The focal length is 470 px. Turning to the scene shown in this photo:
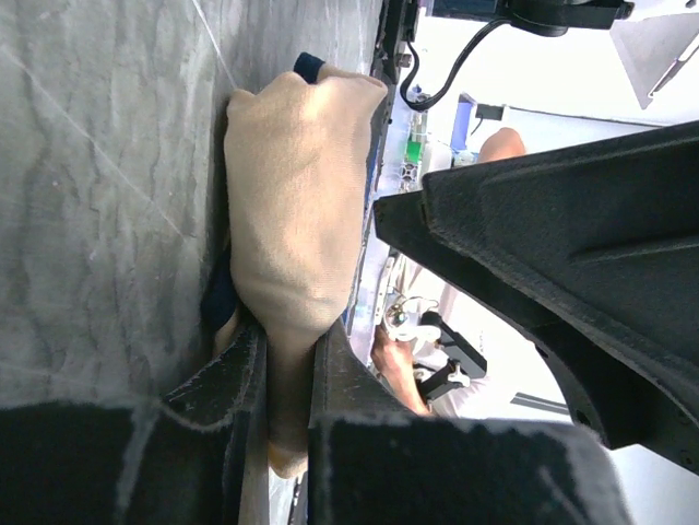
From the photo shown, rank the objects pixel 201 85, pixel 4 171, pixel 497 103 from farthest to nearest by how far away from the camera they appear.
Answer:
pixel 497 103 > pixel 201 85 > pixel 4 171

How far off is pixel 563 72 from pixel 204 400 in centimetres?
223.5

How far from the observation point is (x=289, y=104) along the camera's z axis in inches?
4.21

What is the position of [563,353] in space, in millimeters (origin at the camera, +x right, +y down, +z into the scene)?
(71, 31, 162)

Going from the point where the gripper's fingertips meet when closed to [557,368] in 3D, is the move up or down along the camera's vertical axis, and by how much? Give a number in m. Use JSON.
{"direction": "down", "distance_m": 0.019}

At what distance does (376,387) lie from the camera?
0.09 m

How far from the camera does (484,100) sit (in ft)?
8.05

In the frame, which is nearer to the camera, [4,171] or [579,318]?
[4,171]

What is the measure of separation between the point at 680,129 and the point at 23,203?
119 mm

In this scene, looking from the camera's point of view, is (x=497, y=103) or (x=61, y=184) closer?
(x=61, y=184)

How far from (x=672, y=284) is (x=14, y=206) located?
12.6cm

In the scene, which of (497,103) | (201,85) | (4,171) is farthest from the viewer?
(497,103)

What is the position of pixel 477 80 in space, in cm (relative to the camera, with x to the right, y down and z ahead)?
(58.9, -83.9, 221.5)

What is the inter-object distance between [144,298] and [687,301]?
0.387 ft

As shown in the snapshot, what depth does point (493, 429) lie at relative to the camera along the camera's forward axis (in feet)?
0.11

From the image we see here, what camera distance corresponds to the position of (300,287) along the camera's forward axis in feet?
0.38

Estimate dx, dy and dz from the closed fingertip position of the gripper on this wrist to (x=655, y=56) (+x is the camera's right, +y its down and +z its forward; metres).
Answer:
(0.419, -0.290, 0.497)

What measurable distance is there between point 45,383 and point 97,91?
0.149 ft

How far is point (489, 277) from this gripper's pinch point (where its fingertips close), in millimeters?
63

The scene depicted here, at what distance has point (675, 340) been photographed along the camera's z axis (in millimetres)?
110

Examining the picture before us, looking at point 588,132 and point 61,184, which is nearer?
point 61,184

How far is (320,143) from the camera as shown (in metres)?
0.11

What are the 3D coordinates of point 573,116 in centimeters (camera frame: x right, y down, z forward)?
(115.1, -75.0, 249.2)

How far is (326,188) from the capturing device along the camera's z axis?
114 mm

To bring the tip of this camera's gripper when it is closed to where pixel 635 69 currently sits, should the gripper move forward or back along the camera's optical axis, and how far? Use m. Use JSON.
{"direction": "forward", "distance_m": 0.527}

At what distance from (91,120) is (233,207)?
47 millimetres

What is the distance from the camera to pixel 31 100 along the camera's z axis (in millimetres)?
58
